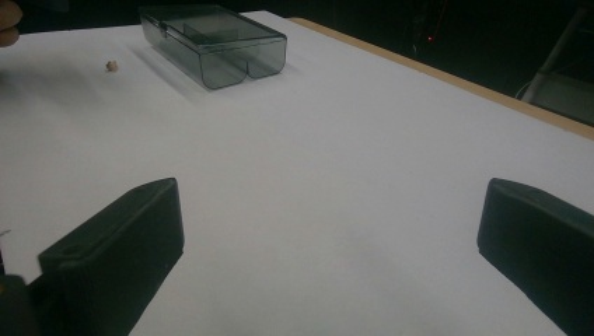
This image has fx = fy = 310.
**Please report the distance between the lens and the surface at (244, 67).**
36 cm

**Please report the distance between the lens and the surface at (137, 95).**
33 cm

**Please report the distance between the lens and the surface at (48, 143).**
26 cm

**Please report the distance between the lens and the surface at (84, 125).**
28 cm

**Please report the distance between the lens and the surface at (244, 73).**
36 cm

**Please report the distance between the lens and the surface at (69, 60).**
39 cm

